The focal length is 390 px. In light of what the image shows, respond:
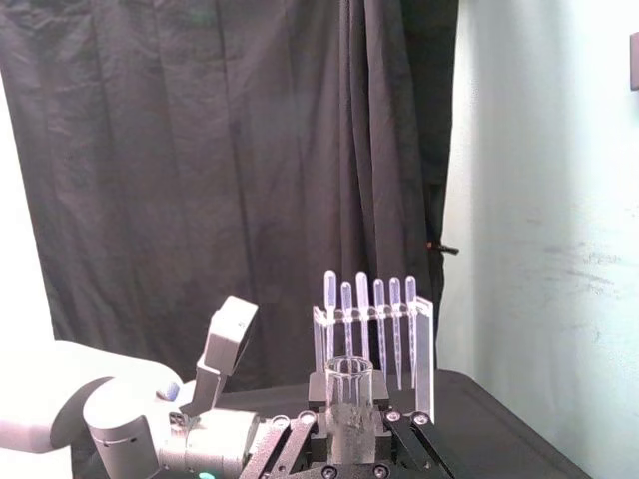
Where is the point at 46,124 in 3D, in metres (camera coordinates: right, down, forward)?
(-0.776, -0.341, 1.091)

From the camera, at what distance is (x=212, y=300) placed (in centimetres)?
117.5

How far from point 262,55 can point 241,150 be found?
0.911 feet

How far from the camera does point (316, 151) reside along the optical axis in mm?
1136

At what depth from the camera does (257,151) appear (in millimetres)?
1148

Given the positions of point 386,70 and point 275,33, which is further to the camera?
point 275,33

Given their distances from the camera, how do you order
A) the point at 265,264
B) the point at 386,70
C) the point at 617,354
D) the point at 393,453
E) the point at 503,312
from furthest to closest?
the point at 265,264, the point at 503,312, the point at 386,70, the point at 617,354, the point at 393,453

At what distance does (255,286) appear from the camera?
3.879 ft

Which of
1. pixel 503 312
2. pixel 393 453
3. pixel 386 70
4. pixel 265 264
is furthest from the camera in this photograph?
pixel 265 264

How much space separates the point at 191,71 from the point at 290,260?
0.614 metres

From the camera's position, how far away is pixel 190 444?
331mm

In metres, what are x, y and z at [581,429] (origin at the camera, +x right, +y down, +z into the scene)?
(0.544, 0.388, 0.821)

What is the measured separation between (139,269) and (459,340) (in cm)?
104.8

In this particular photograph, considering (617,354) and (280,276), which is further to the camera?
(280,276)

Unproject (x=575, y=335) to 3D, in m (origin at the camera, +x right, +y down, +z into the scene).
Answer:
(0.529, 0.189, 0.818)

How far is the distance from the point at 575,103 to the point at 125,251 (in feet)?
3.865

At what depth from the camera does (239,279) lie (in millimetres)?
1177

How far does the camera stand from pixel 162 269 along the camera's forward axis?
1.153 meters

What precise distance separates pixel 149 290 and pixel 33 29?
0.784 meters

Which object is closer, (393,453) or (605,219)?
(393,453)

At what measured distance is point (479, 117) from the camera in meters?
1.111

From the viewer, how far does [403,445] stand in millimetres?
138

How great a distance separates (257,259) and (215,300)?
6.91 inches
